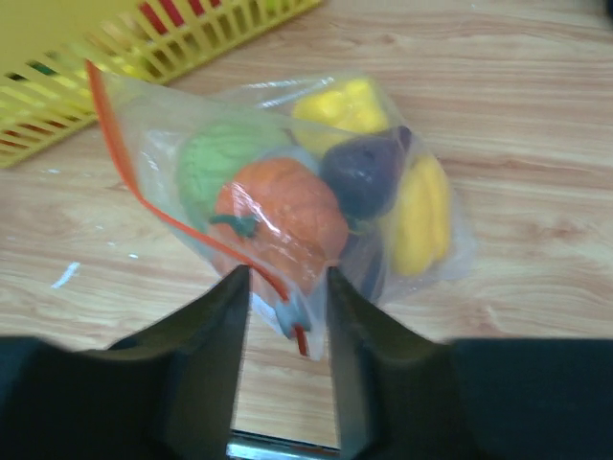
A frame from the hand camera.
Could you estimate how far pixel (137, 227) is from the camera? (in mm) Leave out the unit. 355
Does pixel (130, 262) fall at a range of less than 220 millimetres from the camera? No.
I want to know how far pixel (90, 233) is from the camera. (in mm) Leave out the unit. 360
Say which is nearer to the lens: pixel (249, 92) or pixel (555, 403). pixel (555, 403)
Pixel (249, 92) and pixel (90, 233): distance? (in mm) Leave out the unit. 206
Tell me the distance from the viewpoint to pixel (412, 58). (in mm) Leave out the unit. 346
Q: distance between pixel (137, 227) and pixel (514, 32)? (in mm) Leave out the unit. 396
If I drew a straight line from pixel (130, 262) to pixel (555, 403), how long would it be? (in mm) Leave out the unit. 371
